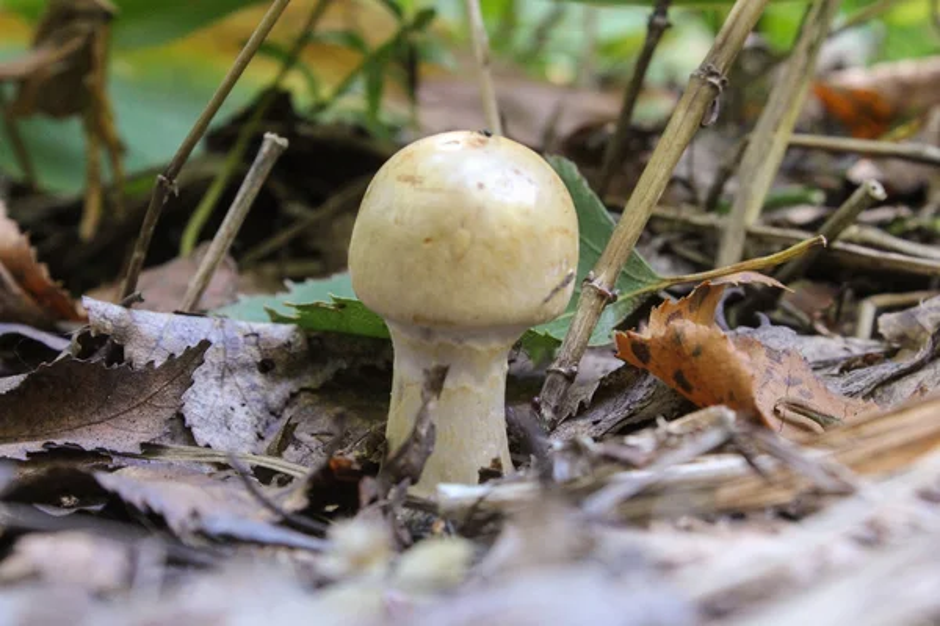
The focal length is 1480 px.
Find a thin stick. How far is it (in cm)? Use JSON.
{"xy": [738, 266], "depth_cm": 27.2}
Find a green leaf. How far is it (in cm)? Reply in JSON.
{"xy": [538, 341], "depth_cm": 27.9}
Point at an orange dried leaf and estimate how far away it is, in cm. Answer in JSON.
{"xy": [729, 360], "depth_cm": 23.9}
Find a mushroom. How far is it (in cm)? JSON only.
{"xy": [462, 282], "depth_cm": 22.5}
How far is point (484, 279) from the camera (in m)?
0.225
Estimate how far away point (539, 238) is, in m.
0.228
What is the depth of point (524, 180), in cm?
22.8
